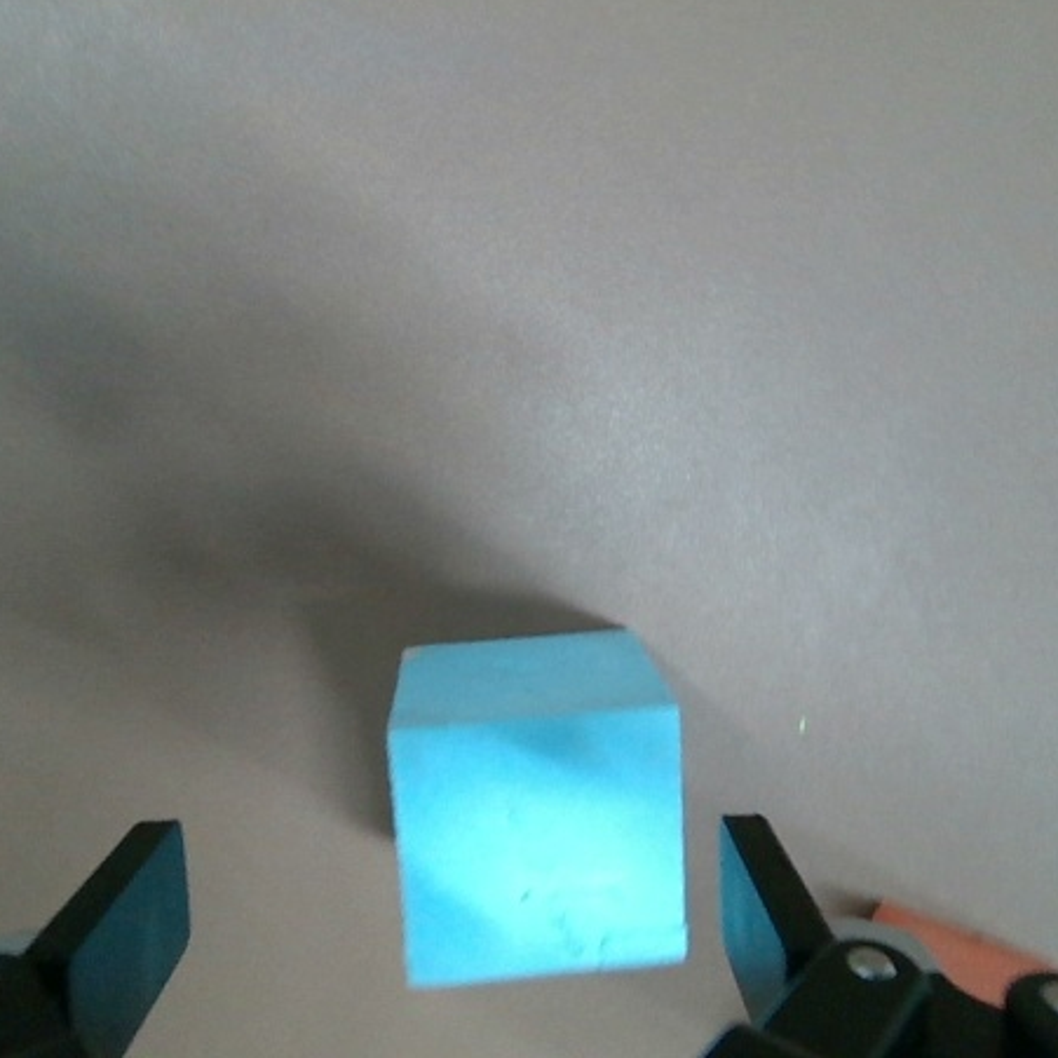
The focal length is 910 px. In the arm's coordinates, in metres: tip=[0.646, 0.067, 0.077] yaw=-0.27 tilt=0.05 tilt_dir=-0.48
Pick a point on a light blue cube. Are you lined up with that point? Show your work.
Light blue cube: at (533, 747)
Going straight down, the gripper lands at: (455, 767)
Offset right in the picture ~ 0.017 m
Offset up in the picture ~ 0.004 m
Picture right, in the arm's axes = (cos(yaw), sin(yaw)) = (cos(-0.27), sin(-0.27)) = (0.964, -0.267)
Picture up, in the arm's axes = (-sin(yaw), cos(yaw)) = (0.267, 0.964)
Move = offset right * picture right + offset up * picture up = 0.017 * (0.964, -0.267) + 0.004 * (0.267, 0.964) = (0.017, -0.001) m
Target = tip + move = (0.646, 0.067) + (0.017, -0.001) = (0.663, 0.066) m
Length of the move = sqrt(0.017**2 + (-0.001)**2) = 0.017 m
Lined up (within 0.02 m)? 0.017 < 0.02, so yes
